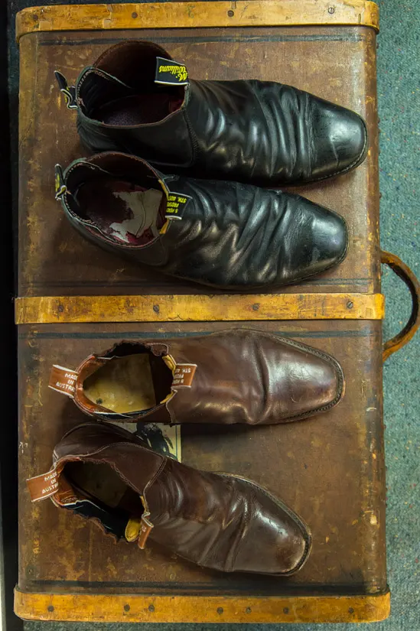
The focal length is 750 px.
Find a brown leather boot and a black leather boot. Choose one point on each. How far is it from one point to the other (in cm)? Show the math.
Brown leather boot: pixel (206, 379), depth ~ 71.2 cm
Black leather boot: pixel (211, 120), depth ~ 71.0 cm
Difference across the image ~ 24.5 cm
Depth difference = 71.2 - 71.0 = 0.2 cm
Straight-line distance = sqrt(difference across the image**2 + depth difference**2) = sqrt(24.5**2 + 0.2**2) = 24.5 cm
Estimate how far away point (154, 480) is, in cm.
67.7
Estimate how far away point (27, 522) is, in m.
0.769
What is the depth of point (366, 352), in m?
0.758
